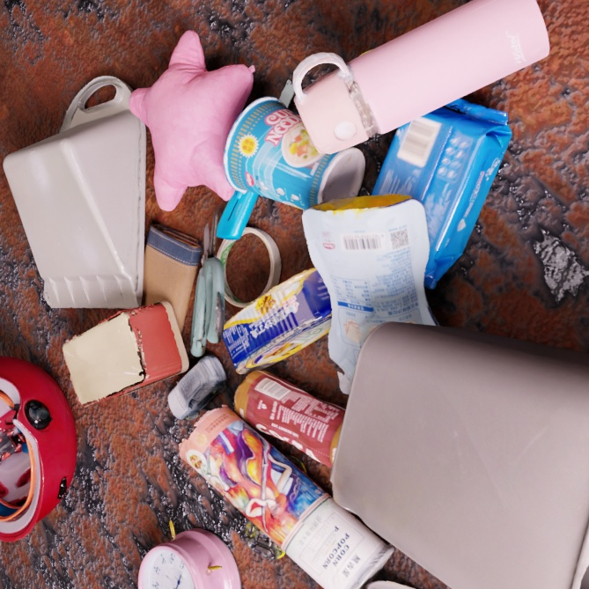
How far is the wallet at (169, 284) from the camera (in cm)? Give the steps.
Opposite edges: (200, 244), (179, 330)
Physical span ≈ 10.3 cm
Span in pixels = √((200 - 179)² + (330 - 244)²) = 89 px
Focal length ≈ 810 px
Distance from the camera = focal length × physical span / span in pixels = 810 × 10.3 / 89 = 93.7 cm
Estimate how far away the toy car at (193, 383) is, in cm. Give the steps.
Opposite edges: (221, 362), (172, 413)
Physical span ≈ 7.9 cm
Span in pixels = √((221 - 172)² + (413 - 362)²) = 71 px
Distance from the camera = focal length × physical span / span in pixels = 810 × 7.9 / 71 = 90.1 cm
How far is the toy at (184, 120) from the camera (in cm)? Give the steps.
Opposite edges: (195, 31), (163, 211)
Physical span ≈ 19.5 cm
Span in pixels = √((195 - 163)² + (211 - 31)²) = 183 px
Distance from the camera = focal length × physical span / span in pixels = 810 × 19.5 / 183 = 86.3 cm
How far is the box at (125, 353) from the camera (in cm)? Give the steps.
Opposite edges: (67, 369), (181, 333)
Physical span ≈ 13.7 cm
Span in pixels = √((181 - 67)² + (369 - 333)²) = 120 px
Distance from the camera = focal length × physical span / span in pixels = 810 × 13.7 / 120 = 92.5 cm
